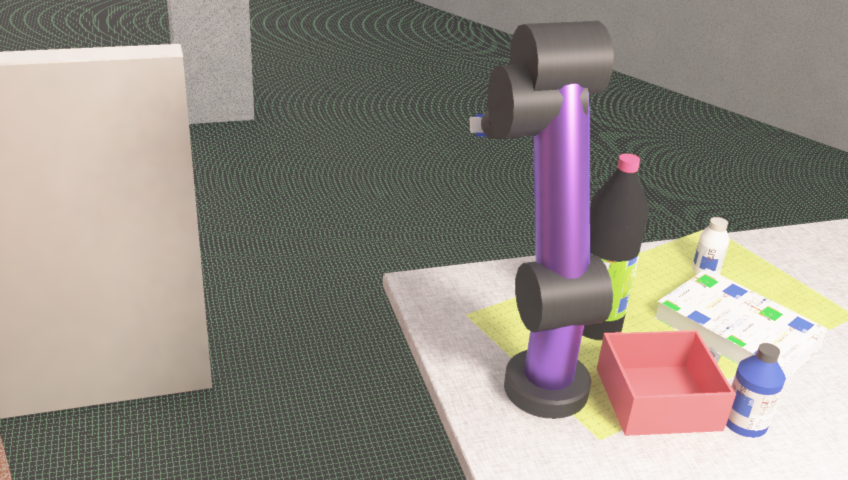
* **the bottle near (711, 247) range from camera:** 1.6 meters
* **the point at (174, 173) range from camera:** 2.0 meters
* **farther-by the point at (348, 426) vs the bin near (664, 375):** 0.9 meters
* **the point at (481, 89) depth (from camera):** 4.2 meters
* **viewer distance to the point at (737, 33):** 4.0 meters
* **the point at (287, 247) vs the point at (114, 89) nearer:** the point at (114, 89)
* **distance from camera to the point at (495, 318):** 1.5 meters
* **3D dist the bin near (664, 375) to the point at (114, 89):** 1.3 meters
